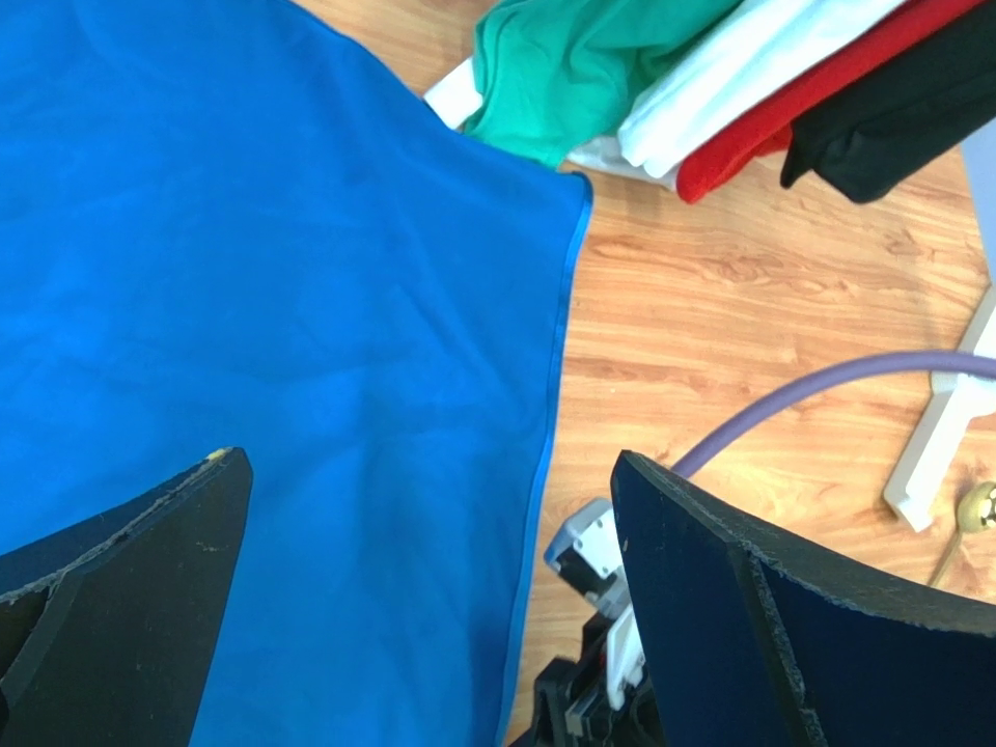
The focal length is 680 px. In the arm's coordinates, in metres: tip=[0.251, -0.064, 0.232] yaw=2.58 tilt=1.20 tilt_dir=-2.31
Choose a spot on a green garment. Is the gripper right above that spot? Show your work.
Green garment: pixel (574, 55)
Where the gripper would land: (252, 528)
Gap right in the image ≈ 0.181 m
Gap up in the image ≈ 0.324 m
Image right, in the arm's axes = (cos(yaw), sin(yaw)) = (cos(2.58), sin(2.58)) = (-0.846, 0.533)
Image up, in the arm's axes = (-sin(yaw), cos(yaw)) = (-0.533, -0.846)
Move = gap right × image right + gap up × image up = 0.181 × (-0.846, 0.533) + 0.324 × (-0.533, -0.846) = (-0.326, -0.178) m
New position = tip + move = (0.251, -0.064) + (-0.326, -0.178) = (-0.075, -0.242) m
Distance to move = √((-0.326)² + (-0.178)²) = 0.371 m
Lined up (within 0.02 m)? 0.371 ≥ 0.02, so no
